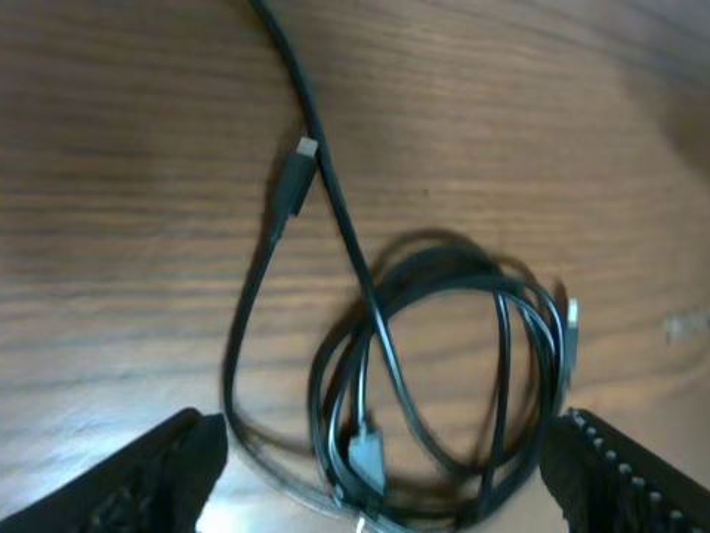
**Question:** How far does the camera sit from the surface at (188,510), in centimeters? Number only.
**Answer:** 8.5

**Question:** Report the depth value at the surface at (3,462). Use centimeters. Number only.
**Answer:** 14.6

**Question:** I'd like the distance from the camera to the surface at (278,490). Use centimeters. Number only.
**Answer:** 18.1

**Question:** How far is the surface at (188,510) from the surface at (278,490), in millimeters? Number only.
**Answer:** 105

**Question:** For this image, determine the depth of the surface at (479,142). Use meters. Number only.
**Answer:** 0.211

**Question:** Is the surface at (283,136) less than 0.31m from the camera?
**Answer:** Yep.

